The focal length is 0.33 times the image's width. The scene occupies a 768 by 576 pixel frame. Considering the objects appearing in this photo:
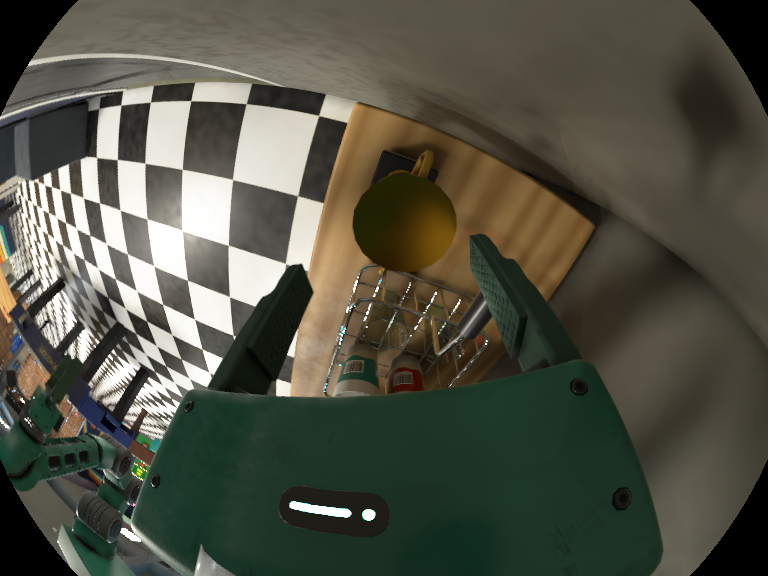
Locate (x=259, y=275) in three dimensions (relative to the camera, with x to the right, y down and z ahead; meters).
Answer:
(-0.492, -0.049, 0.918)

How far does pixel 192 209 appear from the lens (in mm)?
758

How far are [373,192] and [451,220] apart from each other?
0.06 m

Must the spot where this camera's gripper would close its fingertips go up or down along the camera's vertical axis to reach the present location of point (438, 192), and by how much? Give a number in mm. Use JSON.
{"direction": "up", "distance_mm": 47}

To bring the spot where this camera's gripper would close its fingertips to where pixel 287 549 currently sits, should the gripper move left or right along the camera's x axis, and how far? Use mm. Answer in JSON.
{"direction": "left", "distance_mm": 16}

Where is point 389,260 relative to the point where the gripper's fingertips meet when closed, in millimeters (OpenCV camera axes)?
(3, -6, 36)

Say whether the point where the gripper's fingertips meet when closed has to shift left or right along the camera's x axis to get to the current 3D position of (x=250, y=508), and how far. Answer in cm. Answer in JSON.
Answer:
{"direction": "left", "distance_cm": 2.5}

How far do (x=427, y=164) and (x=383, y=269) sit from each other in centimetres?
8.7

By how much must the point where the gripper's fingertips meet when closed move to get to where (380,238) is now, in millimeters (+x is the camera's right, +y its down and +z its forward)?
(-4, -20, 27)

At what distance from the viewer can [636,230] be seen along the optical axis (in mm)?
250

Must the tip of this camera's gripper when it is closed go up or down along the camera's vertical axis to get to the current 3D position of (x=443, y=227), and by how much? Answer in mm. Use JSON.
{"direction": "up", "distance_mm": 27}

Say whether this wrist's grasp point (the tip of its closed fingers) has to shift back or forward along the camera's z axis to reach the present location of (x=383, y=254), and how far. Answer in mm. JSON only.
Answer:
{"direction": "forward", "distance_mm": 33}

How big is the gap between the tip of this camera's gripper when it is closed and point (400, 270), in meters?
0.04

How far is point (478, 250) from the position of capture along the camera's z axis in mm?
117

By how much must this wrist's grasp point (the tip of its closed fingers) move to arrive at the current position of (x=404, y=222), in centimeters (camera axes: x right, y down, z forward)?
(1.3, -3.0, 1.9)

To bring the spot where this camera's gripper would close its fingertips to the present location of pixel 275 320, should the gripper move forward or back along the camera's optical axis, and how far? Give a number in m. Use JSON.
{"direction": "back", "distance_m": 0.037}

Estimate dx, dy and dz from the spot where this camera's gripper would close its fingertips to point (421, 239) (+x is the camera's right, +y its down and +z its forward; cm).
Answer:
(2.5, -2.0, 2.6)

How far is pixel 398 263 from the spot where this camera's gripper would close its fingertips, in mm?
38

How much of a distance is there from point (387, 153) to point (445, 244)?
15.3 centimetres

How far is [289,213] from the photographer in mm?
776
